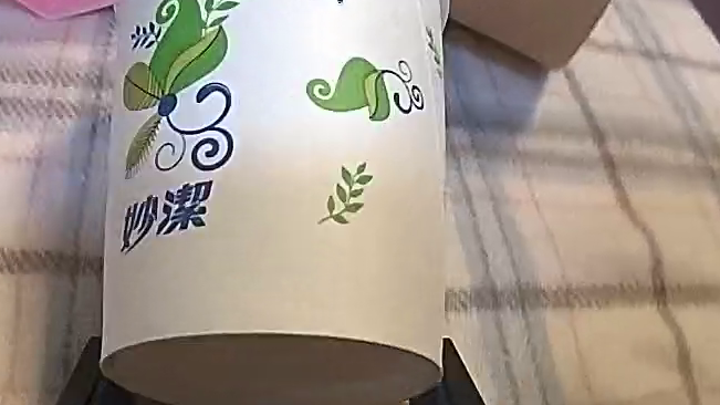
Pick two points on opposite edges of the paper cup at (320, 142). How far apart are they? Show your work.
True span ≈ 5.1 cm
Endpoints: (110, 135), (443, 147)
Span in pixels = √((443 - 110)² + (147 - 135)²) = 333 px
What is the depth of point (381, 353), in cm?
8.6
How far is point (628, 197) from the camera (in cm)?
17.2
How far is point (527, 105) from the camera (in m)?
0.190
